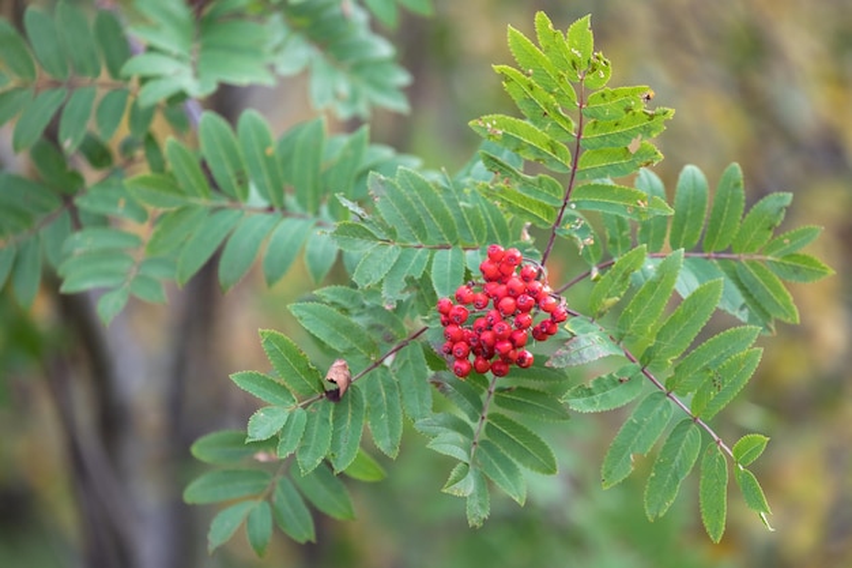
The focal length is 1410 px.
What's the range from the camera to the green leaflet @ (671, 467)?
Answer:
About 61.9 cm from the camera.
gripper aperture needed for the green leaflet @ (671, 467)?
Answer:
Something like 1.6 cm.
Whats the length of the green leaflet @ (671, 467)
Answer:
around 4.7 cm
